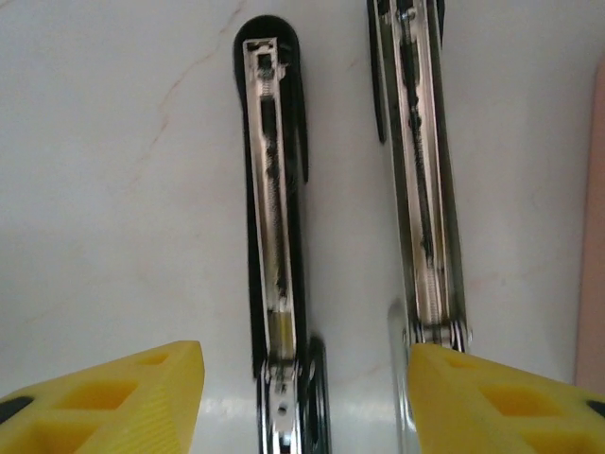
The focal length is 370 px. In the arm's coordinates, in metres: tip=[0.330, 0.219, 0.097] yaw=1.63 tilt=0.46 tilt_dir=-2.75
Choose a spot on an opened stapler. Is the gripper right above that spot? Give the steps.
Opened stapler: at (275, 189)
Spot straight below the gripper: (332, 293)
Gap right in the picture ≈ -0.020 m
Gap up in the picture ≈ 0.047 m
Picture right, in the arm's axes = (cos(yaw), sin(yaw)) = (cos(1.63), sin(1.63)) = (-0.059, 0.998)
Picture up, in the arm's axes = (-sin(yaw), cos(yaw)) = (-0.998, -0.059)
Move = gap right * picture right + gap up * picture up = -0.020 * (-0.059, 0.998) + 0.047 * (-0.998, -0.059) = (-0.046, -0.023) m
Goal = tip + move = (0.330, 0.219) + (-0.046, -0.023) = (0.284, 0.196) m
Length of the move = sqrt((-0.046)^2 + (-0.023)^2) = 0.051 m
Lined up (within 0.02 m)? 0.051 >= 0.02, so no
